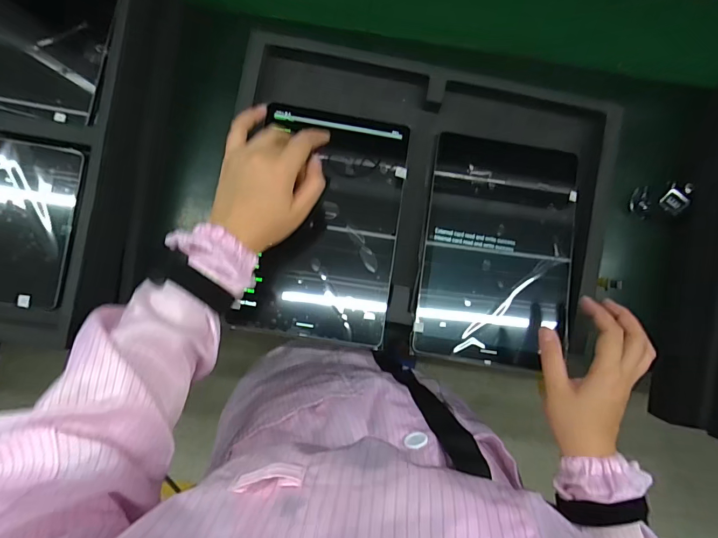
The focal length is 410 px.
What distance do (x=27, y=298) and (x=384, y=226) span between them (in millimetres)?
380

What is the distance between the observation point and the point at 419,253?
1.482 feet

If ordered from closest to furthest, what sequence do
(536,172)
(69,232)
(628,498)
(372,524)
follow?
(372,524) → (628,498) → (69,232) → (536,172)

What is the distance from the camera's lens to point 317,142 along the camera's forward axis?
0.377 m

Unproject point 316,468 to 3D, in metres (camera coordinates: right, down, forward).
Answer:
(-0.021, 0.099, 0.202)

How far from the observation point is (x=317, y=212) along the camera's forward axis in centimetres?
44.5

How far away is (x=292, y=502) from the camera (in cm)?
18.1

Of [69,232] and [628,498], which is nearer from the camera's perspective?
[628,498]

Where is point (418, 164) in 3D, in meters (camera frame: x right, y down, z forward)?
(0.068, -0.120, 0.466)

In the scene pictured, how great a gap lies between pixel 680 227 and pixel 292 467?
582mm

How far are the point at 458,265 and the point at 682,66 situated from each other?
38.9 cm

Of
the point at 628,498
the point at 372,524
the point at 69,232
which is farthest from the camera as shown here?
the point at 69,232

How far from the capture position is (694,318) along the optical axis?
0.496 metres

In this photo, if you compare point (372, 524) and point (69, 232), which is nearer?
point (372, 524)

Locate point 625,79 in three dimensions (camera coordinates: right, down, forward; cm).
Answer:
(34.9, -24.8, 53.3)

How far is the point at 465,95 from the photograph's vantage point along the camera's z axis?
48.3cm

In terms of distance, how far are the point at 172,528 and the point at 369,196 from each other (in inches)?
14.07

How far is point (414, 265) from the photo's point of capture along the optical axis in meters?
0.452

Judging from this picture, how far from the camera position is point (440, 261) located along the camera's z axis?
1.487 feet

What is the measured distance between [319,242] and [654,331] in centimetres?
47.9

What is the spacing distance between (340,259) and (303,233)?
0.049 m

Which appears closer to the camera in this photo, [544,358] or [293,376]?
[544,358]

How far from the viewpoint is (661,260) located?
0.568 metres
